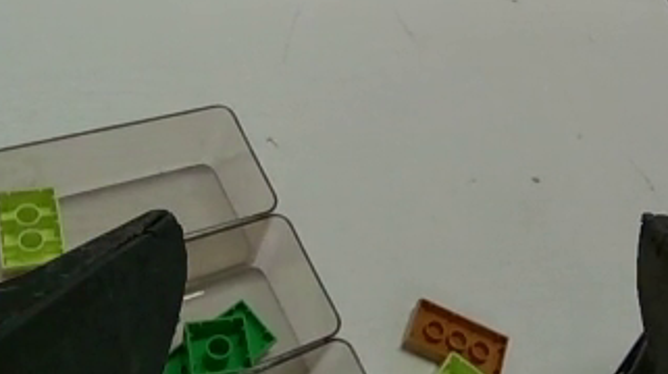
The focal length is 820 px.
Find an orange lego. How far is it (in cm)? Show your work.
Position in the image: (440, 331)
Opposite edges: (411, 322), (502, 361)
Span in the image = √((502 − 411)² + (361 − 322)²) = 99 px
Physical span ≈ 6.4 cm
Depth = focal length × physical span ÷ span in the image = 820 × 6.4 ÷ 99 = 53.0 cm
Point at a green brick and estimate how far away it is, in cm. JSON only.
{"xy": [28, 221], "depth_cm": 44.0}
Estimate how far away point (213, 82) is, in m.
0.571
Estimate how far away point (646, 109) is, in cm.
74.3
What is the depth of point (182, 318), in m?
0.463
